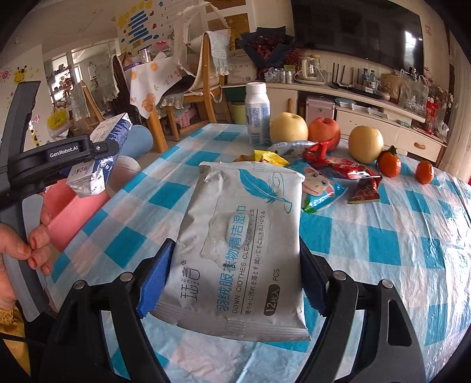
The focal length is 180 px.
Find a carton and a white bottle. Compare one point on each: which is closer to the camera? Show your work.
Carton: pixel (101, 162), depth ≈ 16.2 cm
White bottle: pixel (258, 113), depth ≈ 33.3 cm
Comparison: 16.2 < 33.3
Closer: carton
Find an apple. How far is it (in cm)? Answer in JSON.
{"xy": [323, 130], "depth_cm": 30.7}
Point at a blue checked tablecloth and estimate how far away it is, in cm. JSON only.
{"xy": [382, 250], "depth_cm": 16.0}
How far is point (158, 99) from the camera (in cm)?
114.8
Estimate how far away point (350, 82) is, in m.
1.088
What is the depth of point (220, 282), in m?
0.091
